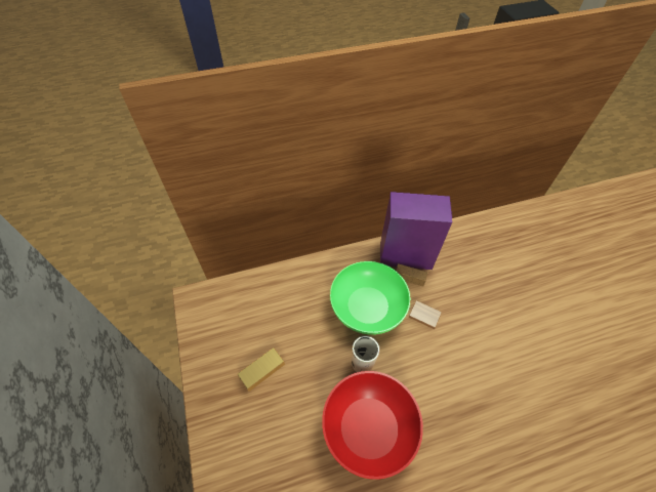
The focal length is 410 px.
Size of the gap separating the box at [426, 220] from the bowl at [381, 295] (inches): 0.9
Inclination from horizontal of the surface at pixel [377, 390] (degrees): 46
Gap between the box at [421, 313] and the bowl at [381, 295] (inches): 0.8
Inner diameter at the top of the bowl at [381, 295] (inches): 5.7
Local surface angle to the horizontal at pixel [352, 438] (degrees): 0
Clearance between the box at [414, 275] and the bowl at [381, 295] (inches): 0.6
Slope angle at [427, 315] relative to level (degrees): 0
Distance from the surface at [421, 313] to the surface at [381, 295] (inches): 3.3
